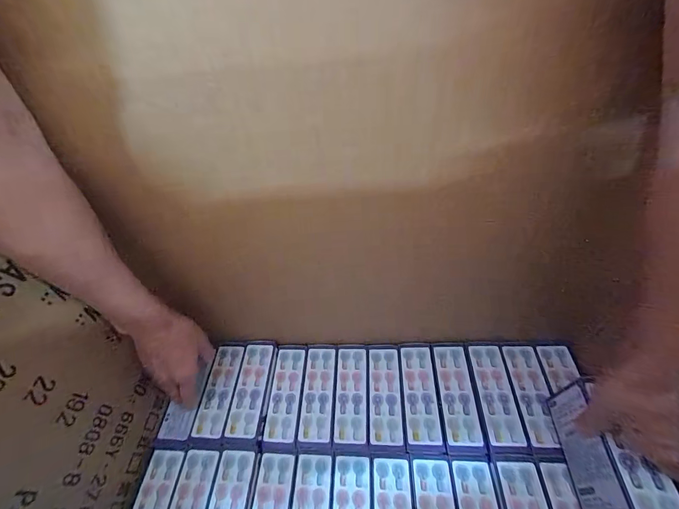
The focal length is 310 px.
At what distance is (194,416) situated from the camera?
1.366ft

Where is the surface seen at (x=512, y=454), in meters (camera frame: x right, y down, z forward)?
(0.201, 0.233, 0.362)

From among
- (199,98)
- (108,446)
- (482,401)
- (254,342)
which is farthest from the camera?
(254,342)

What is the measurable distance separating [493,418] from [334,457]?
0.203 metres

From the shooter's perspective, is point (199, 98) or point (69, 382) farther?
point (69, 382)

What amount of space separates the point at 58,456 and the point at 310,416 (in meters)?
0.257

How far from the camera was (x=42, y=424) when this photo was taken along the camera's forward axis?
10.79 inches

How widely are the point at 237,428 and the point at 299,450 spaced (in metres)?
0.084

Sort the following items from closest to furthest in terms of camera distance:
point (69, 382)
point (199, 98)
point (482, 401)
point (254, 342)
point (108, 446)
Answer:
point (199, 98) < point (69, 382) < point (108, 446) < point (482, 401) < point (254, 342)

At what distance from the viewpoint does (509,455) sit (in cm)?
36.1

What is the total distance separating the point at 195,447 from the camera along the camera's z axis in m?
0.391

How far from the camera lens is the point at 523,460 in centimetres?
35.6

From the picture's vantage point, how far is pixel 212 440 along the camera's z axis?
395mm

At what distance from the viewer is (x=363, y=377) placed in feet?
1.440

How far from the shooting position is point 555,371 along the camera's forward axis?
0.420 meters

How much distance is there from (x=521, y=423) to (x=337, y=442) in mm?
227

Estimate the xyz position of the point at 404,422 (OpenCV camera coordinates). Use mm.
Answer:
(83, 214, 395)

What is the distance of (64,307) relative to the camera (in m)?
0.291

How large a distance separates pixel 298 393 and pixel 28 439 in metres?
0.269

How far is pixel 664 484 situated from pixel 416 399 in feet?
0.750

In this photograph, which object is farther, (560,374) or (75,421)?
(560,374)

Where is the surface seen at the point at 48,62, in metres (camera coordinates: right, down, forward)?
(-0.169, -0.112, 0.181)

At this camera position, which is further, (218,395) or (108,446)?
(218,395)
